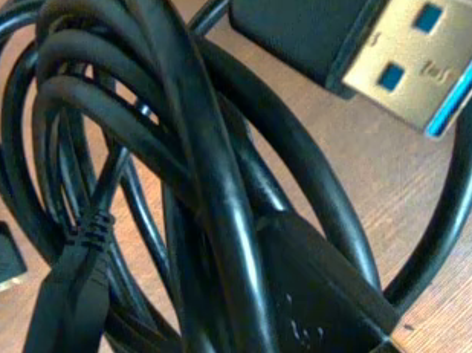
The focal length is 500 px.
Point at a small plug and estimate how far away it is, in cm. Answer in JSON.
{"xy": [66, 329], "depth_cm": 12.0}
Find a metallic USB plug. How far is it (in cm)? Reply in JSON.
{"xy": [436, 38], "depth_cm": 9.0}
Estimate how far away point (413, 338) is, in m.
0.28
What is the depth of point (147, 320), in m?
0.14
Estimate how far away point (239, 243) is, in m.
0.08
